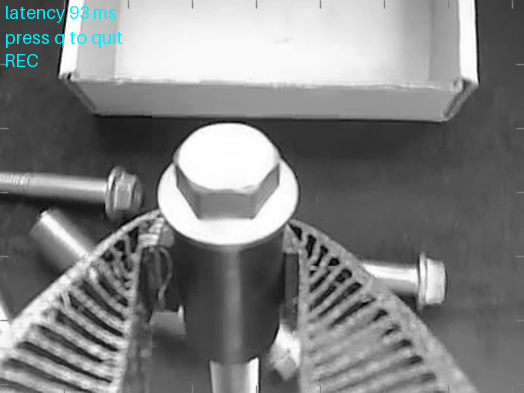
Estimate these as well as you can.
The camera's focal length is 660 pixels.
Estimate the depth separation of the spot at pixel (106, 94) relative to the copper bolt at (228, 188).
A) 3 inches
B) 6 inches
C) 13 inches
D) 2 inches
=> B
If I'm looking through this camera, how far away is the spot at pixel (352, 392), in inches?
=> 4 inches
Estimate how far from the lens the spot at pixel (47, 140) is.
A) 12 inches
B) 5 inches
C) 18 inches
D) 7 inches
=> A
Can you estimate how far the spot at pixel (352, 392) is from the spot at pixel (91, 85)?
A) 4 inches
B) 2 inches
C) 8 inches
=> C
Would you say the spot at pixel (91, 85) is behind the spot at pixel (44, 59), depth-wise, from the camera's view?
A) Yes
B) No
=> B
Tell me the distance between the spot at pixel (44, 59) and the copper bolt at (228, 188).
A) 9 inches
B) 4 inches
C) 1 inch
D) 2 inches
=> A
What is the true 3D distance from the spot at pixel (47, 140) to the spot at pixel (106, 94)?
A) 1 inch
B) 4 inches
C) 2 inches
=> C
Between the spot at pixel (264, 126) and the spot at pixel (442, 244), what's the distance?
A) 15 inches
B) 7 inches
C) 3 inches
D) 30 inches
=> C
